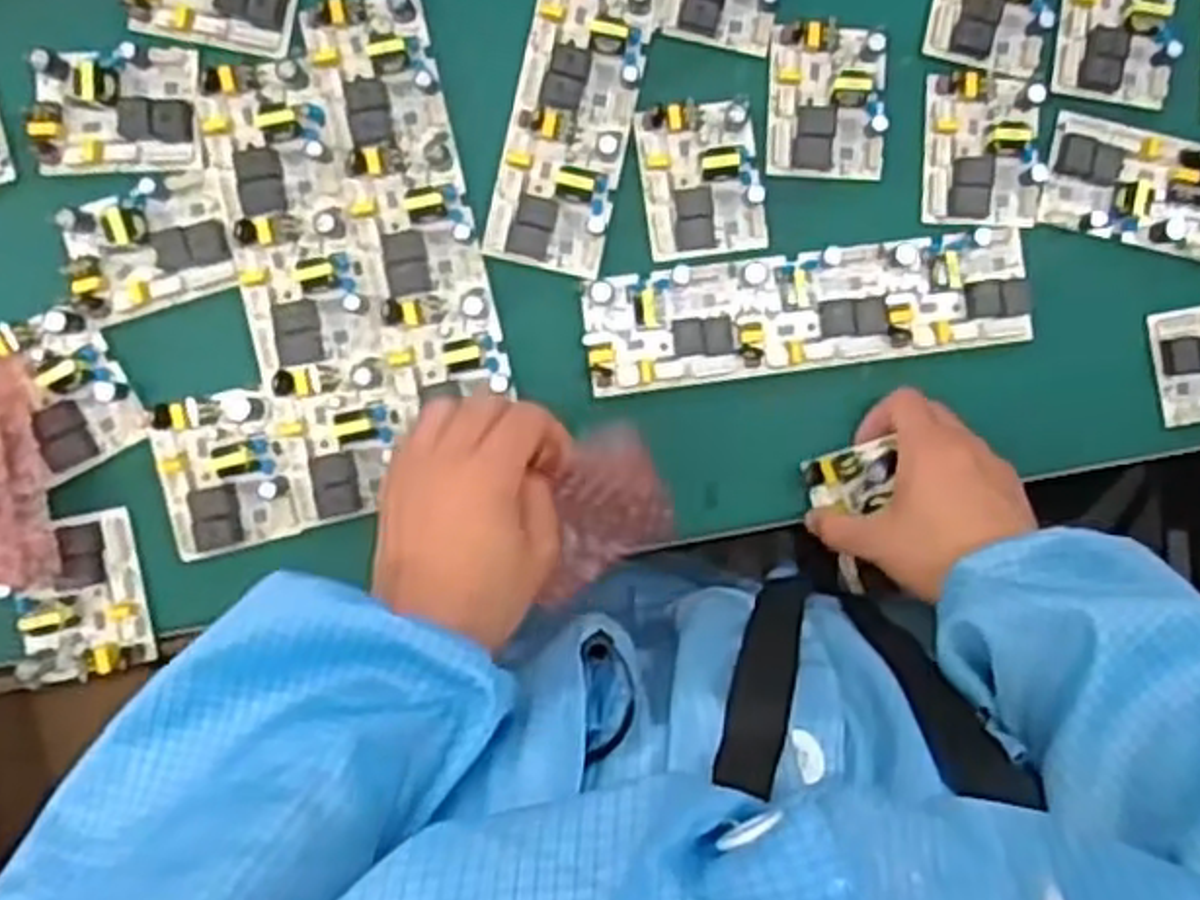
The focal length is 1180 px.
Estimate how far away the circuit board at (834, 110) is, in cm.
63.0
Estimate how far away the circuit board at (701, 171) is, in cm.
62.4
